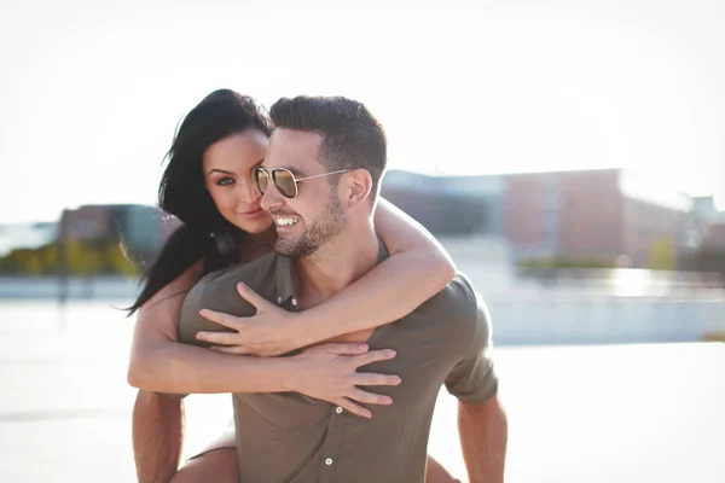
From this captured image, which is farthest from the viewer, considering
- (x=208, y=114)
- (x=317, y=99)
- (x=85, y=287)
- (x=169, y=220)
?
(x=85, y=287)

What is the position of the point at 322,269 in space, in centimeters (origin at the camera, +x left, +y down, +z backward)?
(11, 8, -249)

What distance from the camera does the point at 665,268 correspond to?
6106cm

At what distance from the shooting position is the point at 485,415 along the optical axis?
109 inches

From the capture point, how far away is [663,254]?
6241 centimetres

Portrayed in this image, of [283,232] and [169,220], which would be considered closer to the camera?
[283,232]

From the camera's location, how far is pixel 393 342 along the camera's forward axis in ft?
7.96

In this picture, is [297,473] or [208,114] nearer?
[297,473]

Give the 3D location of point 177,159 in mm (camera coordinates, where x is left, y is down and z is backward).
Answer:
(630, -277, -3074)

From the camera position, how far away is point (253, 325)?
2.31 m

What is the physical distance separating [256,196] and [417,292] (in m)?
0.75

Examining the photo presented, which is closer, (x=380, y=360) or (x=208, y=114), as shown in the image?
(x=380, y=360)

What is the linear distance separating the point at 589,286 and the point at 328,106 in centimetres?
3983

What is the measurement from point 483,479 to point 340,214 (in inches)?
40.1

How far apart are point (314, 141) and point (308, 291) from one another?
46cm

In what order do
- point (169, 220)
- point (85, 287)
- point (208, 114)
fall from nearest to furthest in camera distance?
point (208, 114) < point (169, 220) < point (85, 287)

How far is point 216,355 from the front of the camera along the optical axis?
7.70 ft

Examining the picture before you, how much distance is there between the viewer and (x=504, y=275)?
3912 centimetres

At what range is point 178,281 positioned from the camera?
107 inches

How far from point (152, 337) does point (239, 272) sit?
30 cm

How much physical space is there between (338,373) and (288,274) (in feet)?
1.06

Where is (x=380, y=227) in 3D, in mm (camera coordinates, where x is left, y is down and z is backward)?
(-53, -42, -2758)

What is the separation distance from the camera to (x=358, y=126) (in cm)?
237
